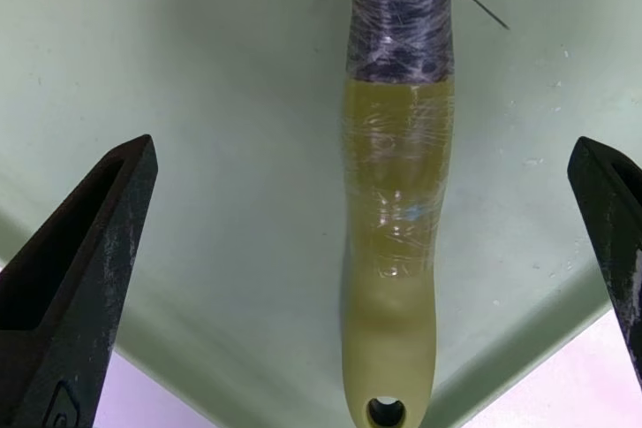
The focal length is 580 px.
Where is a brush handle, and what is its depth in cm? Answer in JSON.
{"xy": [398, 106], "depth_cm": 13.6}
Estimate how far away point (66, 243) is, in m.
0.09
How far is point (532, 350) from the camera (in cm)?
18.2
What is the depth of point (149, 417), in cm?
20.7
